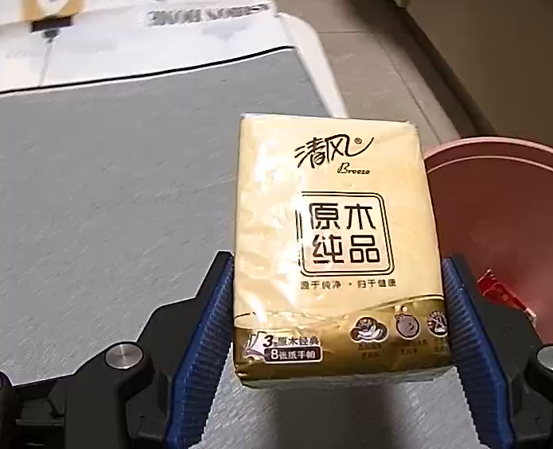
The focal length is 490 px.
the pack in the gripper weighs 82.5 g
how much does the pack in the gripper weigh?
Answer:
it weighs 82.5 g.
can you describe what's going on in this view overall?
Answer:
a gripper with two black and blue fingers is holding a packaged item over a grey surface. there's a reddish-pink round container off to the right, and a tiled floor shows behind it. at the top left there's a white printed area with some upside-down lettering.
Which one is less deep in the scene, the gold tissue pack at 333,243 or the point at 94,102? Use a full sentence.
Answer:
Of the gold tissue pack at 333,243 and the point at 94,102, the shallower in depth is the gold tissue pack at 333,243.
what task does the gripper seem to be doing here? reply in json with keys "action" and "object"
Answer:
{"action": "holding or moving", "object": "pack of tissues"}
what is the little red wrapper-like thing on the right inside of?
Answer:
it's inside the round reddish-pink bin.
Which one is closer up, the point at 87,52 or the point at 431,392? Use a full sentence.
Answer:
Between the point at 431,392 and the point at 87,52, the nearer to the camera turns out to be the point at 431,392.
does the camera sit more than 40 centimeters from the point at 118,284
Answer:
nope
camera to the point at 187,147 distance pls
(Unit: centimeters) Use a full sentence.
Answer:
The distance between the lens and the point at 187,147 is 30.4 centimeters.
